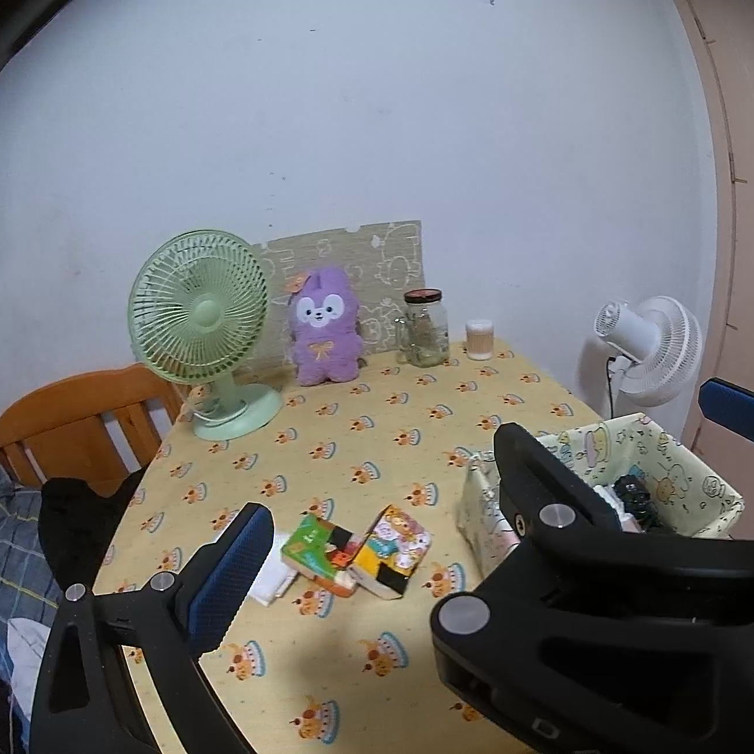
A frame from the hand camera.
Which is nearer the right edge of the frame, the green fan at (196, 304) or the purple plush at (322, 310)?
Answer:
the purple plush
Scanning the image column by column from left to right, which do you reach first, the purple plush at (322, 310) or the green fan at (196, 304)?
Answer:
the green fan
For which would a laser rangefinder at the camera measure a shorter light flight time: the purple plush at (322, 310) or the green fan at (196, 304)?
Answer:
the green fan
